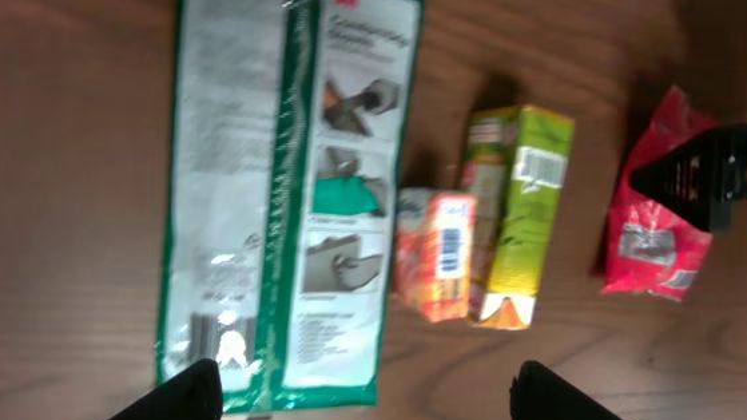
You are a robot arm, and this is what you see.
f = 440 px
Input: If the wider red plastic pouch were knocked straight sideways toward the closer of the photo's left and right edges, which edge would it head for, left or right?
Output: right
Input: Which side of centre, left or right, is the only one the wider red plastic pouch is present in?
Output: right
